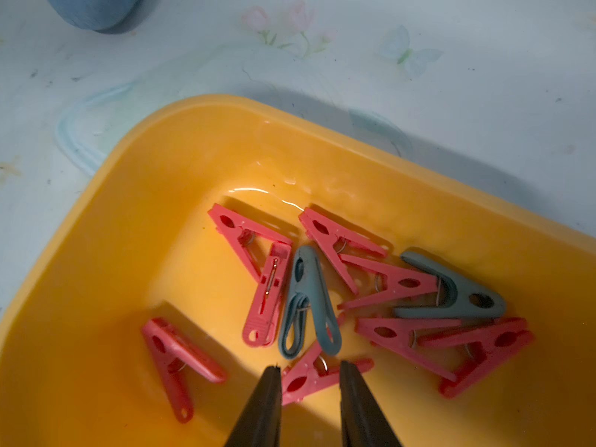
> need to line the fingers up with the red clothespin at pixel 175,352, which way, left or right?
left
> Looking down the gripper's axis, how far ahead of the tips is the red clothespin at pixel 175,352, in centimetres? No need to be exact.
4
